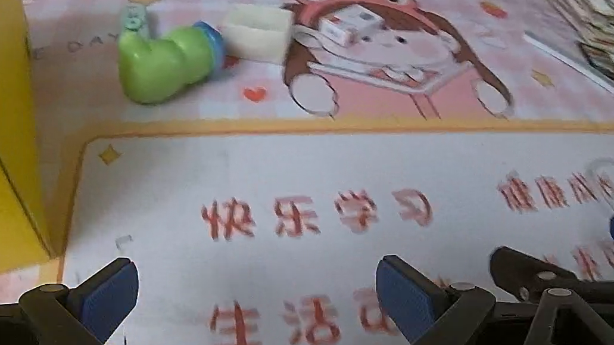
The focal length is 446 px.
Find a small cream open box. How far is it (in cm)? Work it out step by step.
Pixel: (258, 35)
Endpoints: (220, 27), (291, 37)
Size in pixels = sqrt((291 - 220)**2 + (37 - 27)**2) = 72 px
Physical size ~ 5.5 cm
Distance = focal length * physical size / size in pixels = 446 * 5.5 / 72 = 34.1 cm
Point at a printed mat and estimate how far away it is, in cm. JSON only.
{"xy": [317, 174], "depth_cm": 27.4}
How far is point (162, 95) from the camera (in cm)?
29.2
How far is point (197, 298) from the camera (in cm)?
21.3
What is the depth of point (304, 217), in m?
0.25
